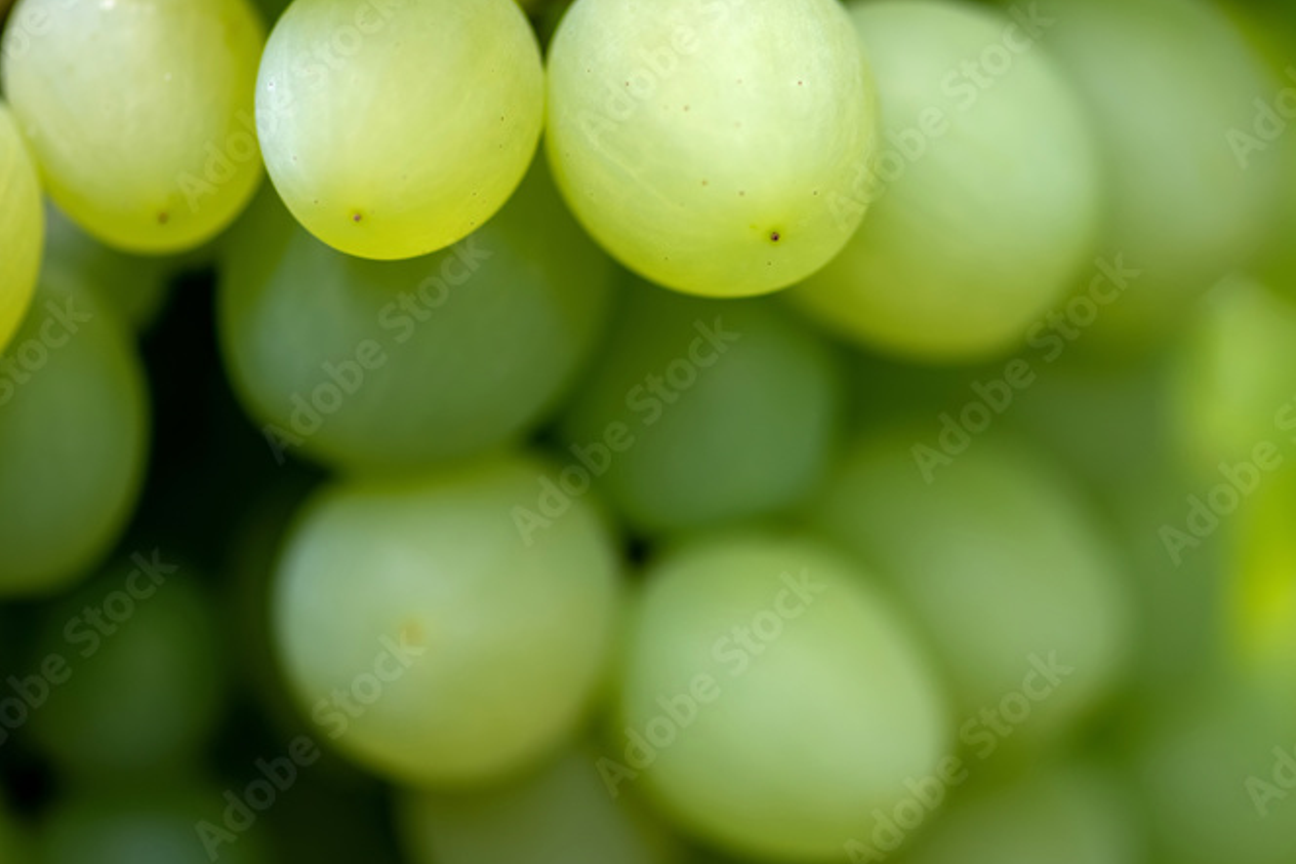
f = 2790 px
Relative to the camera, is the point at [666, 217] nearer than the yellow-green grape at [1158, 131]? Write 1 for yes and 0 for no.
1
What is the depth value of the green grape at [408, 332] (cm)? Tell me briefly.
I'd say 12.5 cm.
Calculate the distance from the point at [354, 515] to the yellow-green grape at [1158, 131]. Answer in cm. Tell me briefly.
I'd say 4.4 cm.
